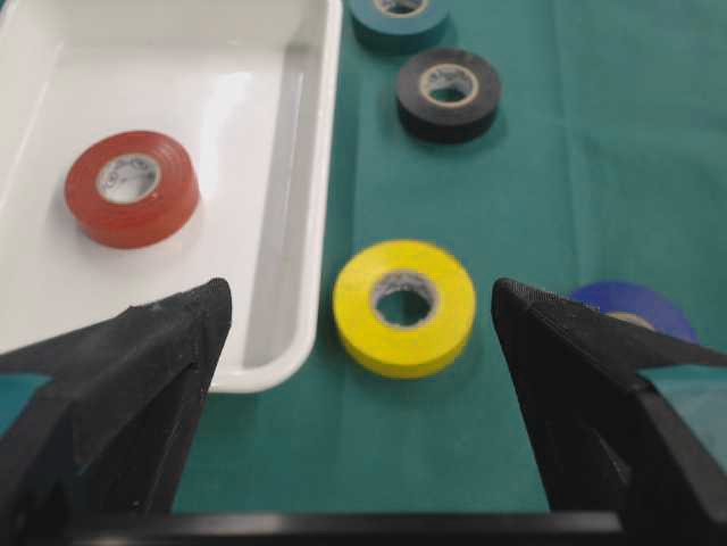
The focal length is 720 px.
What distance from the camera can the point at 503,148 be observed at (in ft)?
1.501

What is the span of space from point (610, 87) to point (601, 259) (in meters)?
0.140

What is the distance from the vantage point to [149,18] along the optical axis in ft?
1.643

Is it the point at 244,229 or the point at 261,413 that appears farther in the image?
the point at 244,229

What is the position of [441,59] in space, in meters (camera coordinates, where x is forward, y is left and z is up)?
(0.475, -0.058, 0.137)

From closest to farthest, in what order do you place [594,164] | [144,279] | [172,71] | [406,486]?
[406,486], [144,279], [594,164], [172,71]

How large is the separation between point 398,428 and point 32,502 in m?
0.289

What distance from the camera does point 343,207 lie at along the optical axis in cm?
43.7

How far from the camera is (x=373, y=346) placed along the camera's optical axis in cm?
36.9

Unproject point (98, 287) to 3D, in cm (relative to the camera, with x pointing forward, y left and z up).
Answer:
(40.9, 14.4, -1.1)

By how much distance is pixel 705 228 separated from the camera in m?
0.422

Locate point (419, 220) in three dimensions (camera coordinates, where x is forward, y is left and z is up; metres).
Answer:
(0.430, -0.040, 0.028)

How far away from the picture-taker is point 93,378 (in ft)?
0.328

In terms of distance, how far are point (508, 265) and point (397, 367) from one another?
0.096m

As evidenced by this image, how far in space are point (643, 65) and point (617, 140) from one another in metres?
0.074

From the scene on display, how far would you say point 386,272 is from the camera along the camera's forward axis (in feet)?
1.286

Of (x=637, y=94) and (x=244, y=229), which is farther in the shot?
(x=637, y=94)

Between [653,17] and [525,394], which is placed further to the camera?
[653,17]

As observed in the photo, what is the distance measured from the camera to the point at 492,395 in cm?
37.2

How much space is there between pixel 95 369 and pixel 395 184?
0.353 metres

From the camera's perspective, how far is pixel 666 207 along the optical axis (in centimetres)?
43.0

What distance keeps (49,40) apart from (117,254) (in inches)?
7.40

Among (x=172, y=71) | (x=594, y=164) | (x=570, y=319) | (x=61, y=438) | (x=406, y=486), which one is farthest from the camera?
(x=172, y=71)
